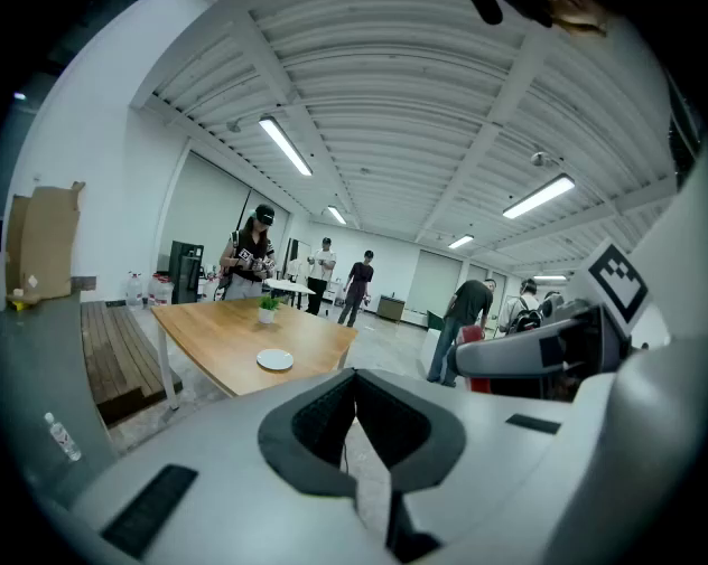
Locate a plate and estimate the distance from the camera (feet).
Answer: (273, 358), 2.1 ft
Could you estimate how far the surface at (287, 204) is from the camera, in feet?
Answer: 14.6
